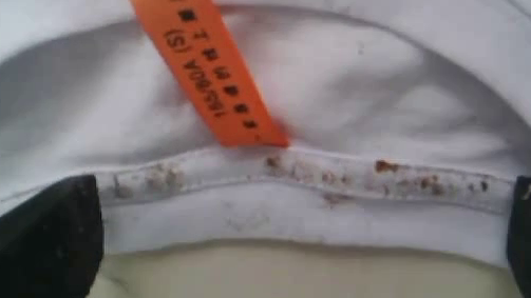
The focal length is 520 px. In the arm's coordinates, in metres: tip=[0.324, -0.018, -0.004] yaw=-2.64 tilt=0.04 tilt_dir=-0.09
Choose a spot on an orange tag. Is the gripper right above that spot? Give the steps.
Orange tag: at (205, 57)
Spot straight below the gripper: (310, 194)
Offset right in the picture ~ -0.022 m
Offset up in the picture ~ 0.038 m
Picture right, in the arm's axes = (cos(yaw), sin(yaw)) = (cos(-2.64), sin(-2.64)) = (-0.877, -0.481)
Picture up, in the arm's axes = (-sin(yaw), cos(yaw)) = (0.481, -0.877)
Move = offset right * picture right + offset up * picture up = -0.022 * (-0.877, -0.481) + 0.038 * (0.481, -0.877) = (0.038, -0.023) m
Goal = tip + move = (0.324, -0.018) + (0.038, -0.023) = (0.362, -0.041) m
Length of the move = sqrt(0.038**2 + (-0.023)**2) = 0.044 m
Lined up (within 0.02 m)? 0.044 >= 0.02, so no
